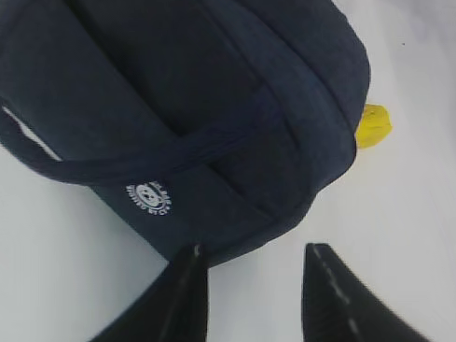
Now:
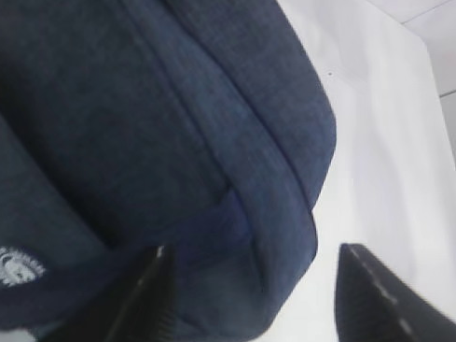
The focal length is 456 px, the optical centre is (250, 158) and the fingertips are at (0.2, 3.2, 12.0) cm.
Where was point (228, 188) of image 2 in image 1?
[261, 83]
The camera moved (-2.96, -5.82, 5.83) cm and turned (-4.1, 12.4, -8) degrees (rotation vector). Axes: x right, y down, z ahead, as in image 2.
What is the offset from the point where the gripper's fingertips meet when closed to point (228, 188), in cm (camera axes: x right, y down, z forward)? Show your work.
In image 1: (261, 83)
Lens distortion: small
Without the rotation = (261, 83) rotated by (4.1, -12.4, 8) degrees = (174, 43)
Parallax in y = 43 - 188 = -145 px
Pixels from centre = 43 - 158 = -115 px
Depth = (focal length · move down - pixels from centre · move ahead) / parallax = (456 · (-5.82) - (-115) · 5.83) / (-145) = (-2653.92 - (-670.45)) / (-145) = -1983.47 / (-145) = 13.7 cm
Right of the camera = (x - centre x) · depth / focal length = (228 - 250) · 13.7 / 456 = -0.7 cm
Down from the camera = (y - centre y) · depth / focal length = (188 - 158) · 13.7 / 456 = 0.9 cm
From the fingertips = (right, down, depth) - fingertips = (-0.7, 0.9, 13.7) - (0.2, 3.2, 12.0) = (-0.9, -2.3, 1.7) cm
Between the fingers? no
